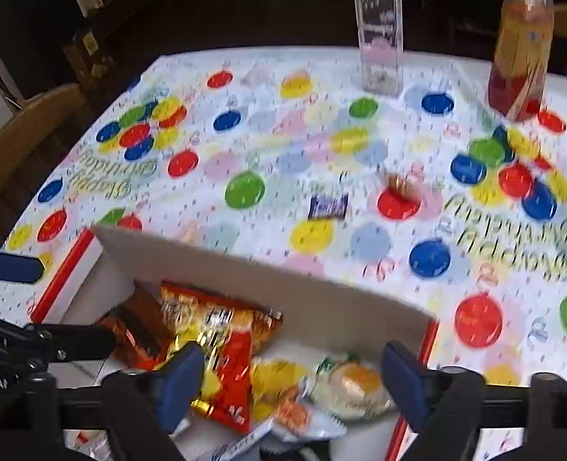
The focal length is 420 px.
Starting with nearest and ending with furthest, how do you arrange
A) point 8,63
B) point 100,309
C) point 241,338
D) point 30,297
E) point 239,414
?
point 239,414, point 241,338, point 100,309, point 30,297, point 8,63

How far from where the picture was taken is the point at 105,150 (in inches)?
22.57

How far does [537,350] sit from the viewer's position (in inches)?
11.95

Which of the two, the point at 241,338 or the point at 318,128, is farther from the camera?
the point at 318,128

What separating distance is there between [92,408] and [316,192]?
15.39 inches

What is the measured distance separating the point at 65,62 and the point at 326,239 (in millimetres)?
2354

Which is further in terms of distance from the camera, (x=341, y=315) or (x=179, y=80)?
(x=179, y=80)

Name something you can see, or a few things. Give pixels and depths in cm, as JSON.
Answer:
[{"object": "orange-brown wrapped sweet", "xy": [403, 183], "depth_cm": 41.9}, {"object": "cardboard box", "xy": [276, 286], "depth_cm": 29.1}, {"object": "tabletop", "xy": [276, 141], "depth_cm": 51.2}]

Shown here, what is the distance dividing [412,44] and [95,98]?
1.705m

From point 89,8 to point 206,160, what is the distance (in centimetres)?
240.4

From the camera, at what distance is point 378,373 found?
0.978 ft

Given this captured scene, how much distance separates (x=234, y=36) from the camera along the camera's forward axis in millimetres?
2229

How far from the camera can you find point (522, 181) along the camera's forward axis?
411 mm

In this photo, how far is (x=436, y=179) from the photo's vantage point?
0.434 meters

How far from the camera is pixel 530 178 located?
40.5cm

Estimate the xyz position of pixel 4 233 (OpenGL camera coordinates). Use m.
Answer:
(-0.513, 0.000, -0.665)

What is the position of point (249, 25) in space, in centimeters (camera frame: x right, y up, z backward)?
(-20.1, 119.4, -227.9)

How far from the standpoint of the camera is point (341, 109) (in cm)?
53.0
